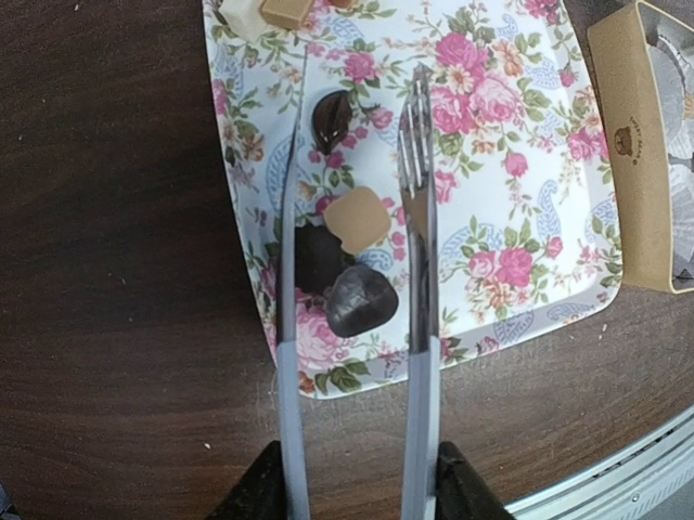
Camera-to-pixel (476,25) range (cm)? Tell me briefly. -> About 17.2cm.
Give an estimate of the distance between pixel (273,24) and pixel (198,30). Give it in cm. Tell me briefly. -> Around 4.2cm, point to point.
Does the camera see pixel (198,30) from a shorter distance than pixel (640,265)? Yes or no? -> Yes
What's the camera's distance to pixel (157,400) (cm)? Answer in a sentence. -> Pixel (157,400) sits about 17.2cm away.
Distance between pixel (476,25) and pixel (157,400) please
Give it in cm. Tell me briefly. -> ~27.9cm
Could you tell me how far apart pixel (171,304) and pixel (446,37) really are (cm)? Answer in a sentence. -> It's about 20.5cm.
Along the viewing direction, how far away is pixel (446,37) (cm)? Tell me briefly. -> Close to 17.0cm.
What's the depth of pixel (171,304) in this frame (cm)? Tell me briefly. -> 16.8cm from the camera.
